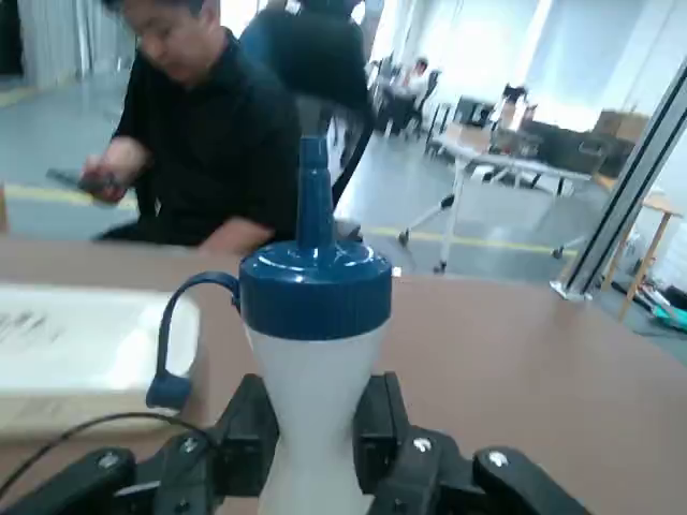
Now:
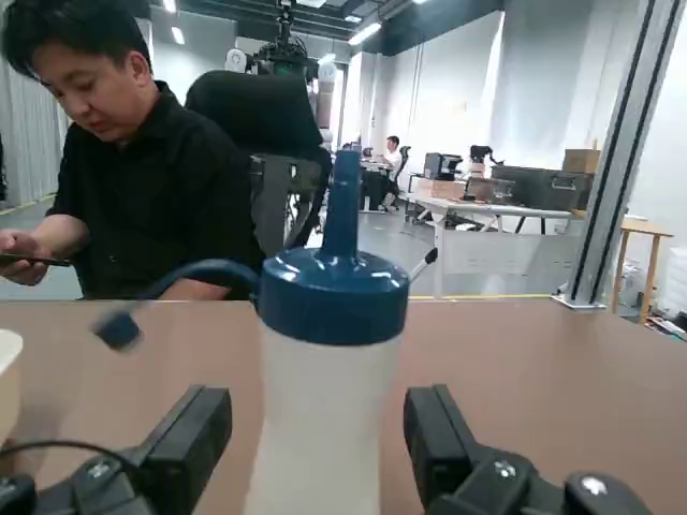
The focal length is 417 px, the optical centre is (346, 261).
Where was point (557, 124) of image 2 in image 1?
[601, 74]
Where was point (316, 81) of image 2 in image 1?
[362, 9]
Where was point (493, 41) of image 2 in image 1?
out of view
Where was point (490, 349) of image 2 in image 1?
[492, 330]
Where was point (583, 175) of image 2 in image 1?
[612, 141]
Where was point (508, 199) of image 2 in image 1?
[533, 155]
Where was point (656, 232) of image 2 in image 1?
[668, 210]
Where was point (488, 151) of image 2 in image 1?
[523, 93]
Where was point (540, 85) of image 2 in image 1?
[594, 25]
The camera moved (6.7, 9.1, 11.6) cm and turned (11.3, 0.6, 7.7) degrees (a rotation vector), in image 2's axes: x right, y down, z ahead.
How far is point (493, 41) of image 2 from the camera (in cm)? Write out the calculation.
In image 1: out of view, so can't triangulate
Depth by eye ≈ 498.9 cm
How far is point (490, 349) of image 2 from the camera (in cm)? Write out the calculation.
In image 1: (492, 330)
Lens distortion: small
Without the rotation = (492, 330) rotated by (-11.3, -0.6, -7.7) degrees = (508, 396)
Parallax in y = 396 - 349 = 47 px
Pixels from centre = 396 - 261 = 135 px
Depth = (focal length × move down - pixels from centre × move ahead) / parallax = (417 × 9.1 - 135 × 11.6) / 47 = (3794.7 - 1566) / 47 = 2228.7 / 47 = 47.4 cm
